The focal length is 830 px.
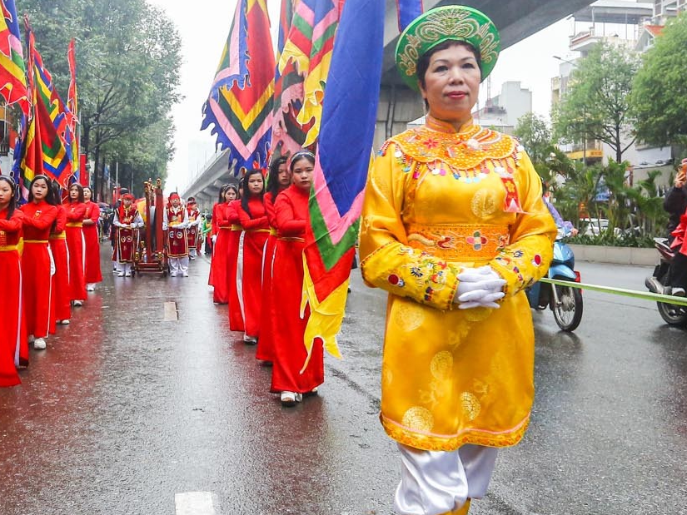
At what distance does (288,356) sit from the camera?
19.9ft

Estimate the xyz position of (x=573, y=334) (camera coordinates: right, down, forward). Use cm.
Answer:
(230, 78, 934)

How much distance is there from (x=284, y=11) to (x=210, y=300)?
533 cm

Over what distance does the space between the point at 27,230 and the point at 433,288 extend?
199 inches

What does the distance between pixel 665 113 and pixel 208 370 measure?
118ft

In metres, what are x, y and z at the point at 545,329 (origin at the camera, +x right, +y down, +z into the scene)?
(2.14, 0.77, 9.81)

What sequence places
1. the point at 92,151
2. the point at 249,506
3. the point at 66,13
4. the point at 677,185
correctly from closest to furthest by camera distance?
the point at 249,506 → the point at 677,185 → the point at 66,13 → the point at 92,151

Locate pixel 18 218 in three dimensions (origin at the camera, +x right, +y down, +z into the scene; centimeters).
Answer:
(-254, -30, 615)

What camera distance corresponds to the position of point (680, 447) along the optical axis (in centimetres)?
506

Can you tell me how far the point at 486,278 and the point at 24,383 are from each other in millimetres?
4881

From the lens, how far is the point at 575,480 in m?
4.37

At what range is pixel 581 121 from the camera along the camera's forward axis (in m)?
45.7

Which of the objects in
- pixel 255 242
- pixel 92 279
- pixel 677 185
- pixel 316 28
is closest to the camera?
pixel 316 28

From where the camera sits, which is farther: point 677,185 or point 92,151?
point 92,151

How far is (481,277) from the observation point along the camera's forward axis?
2.53m

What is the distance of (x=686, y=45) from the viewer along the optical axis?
38665 millimetres

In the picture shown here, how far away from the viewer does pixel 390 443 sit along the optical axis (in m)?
4.99

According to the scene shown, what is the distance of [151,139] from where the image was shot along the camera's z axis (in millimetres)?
46817

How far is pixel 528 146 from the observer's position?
42997 mm

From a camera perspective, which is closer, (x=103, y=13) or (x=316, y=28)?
(x=316, y=28)

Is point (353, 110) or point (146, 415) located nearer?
point (353, 110)

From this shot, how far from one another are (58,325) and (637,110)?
35701 mm

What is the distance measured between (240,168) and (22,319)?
3325 mm
